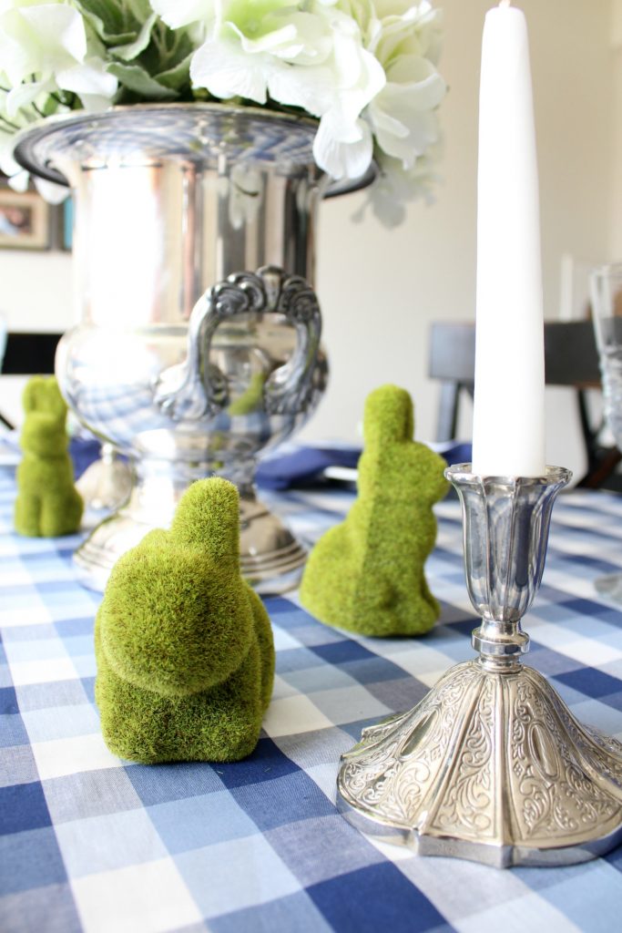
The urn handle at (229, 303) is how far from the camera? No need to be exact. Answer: 66 cm
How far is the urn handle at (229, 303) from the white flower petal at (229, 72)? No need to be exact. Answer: 12 cm
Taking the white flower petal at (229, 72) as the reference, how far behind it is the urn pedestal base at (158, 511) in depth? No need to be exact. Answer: 10 cm
